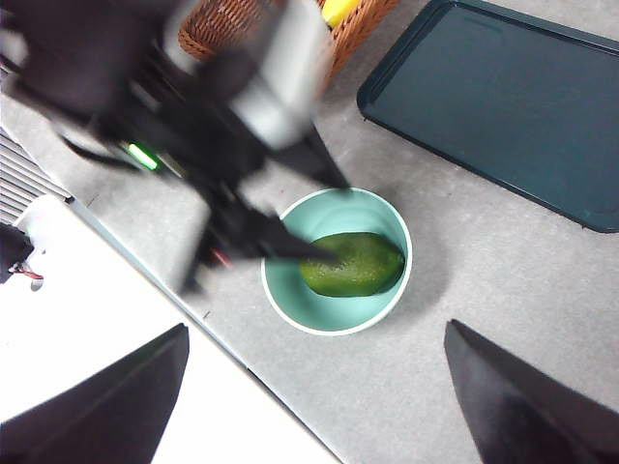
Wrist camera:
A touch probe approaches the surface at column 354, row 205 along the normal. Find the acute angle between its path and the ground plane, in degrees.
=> 19
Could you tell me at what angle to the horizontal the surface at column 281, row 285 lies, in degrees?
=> 67
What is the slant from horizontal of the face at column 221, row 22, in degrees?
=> 56
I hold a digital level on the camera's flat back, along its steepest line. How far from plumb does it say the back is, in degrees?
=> 61
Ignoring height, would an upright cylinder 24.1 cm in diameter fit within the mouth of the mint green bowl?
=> no
